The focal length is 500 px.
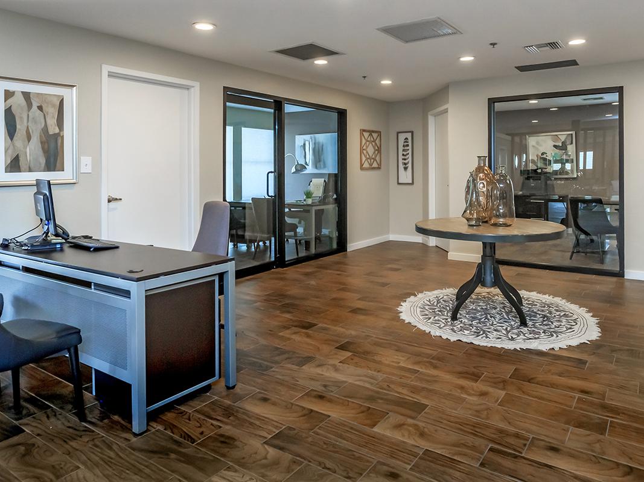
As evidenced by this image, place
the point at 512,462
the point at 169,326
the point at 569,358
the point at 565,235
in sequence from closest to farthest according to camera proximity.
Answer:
1. the point at 512,462
2. the point at 169,326
3. the point at 569,358
4. the point at 565,235

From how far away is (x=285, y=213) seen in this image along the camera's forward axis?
6.36m

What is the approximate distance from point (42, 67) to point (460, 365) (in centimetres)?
373

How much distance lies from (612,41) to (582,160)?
1509mm

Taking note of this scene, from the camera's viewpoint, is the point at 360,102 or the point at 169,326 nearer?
the point at 169,326

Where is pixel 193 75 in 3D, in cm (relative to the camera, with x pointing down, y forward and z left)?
(-166, 500, 129)

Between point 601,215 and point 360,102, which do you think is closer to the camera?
point 601,215

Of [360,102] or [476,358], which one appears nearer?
[476,358]

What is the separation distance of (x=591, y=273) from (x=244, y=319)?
4.16 m

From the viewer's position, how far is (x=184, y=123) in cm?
503

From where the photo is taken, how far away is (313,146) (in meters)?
6.80

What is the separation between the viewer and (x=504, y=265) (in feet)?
20.8

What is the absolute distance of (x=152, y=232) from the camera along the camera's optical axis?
15.9 ft

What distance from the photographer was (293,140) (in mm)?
6448

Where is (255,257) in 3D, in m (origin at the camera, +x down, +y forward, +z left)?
(0.20, 5.99, 0.80)

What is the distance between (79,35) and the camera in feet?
13.4

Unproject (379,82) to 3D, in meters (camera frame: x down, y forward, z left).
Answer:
(-2.10, 6.54, -0.76)

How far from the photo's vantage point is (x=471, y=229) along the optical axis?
3.67 metres

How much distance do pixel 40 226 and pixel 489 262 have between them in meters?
3.53

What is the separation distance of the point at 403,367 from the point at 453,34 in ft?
9.67

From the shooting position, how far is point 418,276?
564 centimetres

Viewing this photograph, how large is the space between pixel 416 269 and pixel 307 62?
2.73 metres

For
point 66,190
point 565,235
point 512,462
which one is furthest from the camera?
point 565,235
